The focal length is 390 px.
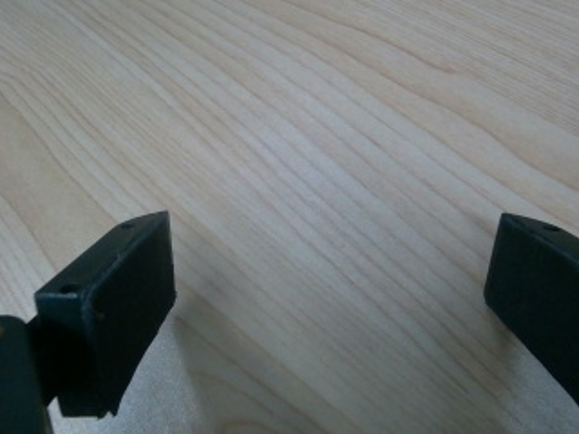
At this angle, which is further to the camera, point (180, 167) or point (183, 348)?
point (180, 167)

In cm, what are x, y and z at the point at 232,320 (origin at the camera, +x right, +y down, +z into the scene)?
(-1.5, 2.7, 10.2)

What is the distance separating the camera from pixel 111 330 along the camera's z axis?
6.6cm

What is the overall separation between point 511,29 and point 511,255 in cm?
11.0

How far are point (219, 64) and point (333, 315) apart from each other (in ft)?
0.342

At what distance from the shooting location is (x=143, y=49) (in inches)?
6.20

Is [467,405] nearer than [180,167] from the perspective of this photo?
Yes

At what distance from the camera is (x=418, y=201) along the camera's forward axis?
0.375 ft

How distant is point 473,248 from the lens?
10.6 centimetres

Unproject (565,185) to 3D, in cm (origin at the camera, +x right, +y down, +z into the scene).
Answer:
(8.0, -0.9, 11.3)

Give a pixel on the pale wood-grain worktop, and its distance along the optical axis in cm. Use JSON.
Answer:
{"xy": [342, 136], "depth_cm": 12.8}

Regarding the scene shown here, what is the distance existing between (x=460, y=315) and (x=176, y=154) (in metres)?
0.097

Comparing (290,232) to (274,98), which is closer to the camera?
(290,232)

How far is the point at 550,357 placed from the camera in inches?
2.77

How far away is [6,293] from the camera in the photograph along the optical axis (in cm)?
11.0

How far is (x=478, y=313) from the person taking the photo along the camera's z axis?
0.098 m

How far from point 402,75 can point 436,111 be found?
0.020m

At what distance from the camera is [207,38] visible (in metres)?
0.158
